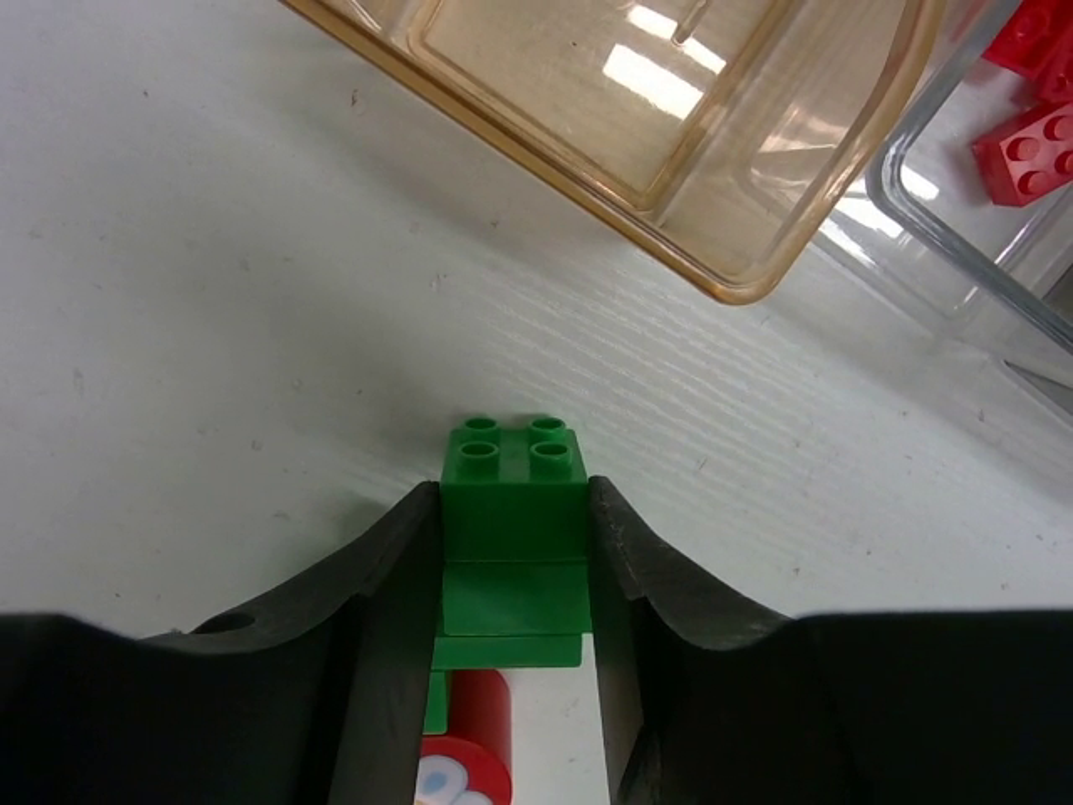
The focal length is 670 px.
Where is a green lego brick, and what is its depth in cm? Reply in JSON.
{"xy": [515, 482], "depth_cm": 13.9}
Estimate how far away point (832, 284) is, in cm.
16.1
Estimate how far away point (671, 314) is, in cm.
16.1
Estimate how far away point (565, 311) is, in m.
0.159
